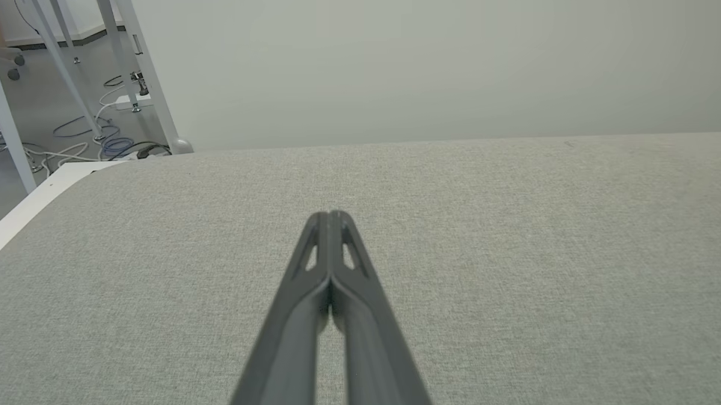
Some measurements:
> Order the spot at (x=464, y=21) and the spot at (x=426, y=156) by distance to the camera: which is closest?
The spot at (x=426, y=156)
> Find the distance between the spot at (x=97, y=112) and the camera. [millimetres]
~1529 mm
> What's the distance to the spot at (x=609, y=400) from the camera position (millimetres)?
~219 mm
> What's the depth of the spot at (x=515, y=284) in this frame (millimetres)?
~279 mm
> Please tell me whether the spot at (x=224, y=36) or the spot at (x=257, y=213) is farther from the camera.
The spot at (x=224, y=36)
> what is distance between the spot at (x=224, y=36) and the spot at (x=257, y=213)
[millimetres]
~414 mm
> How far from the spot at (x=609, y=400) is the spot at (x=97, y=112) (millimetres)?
~1954 mm
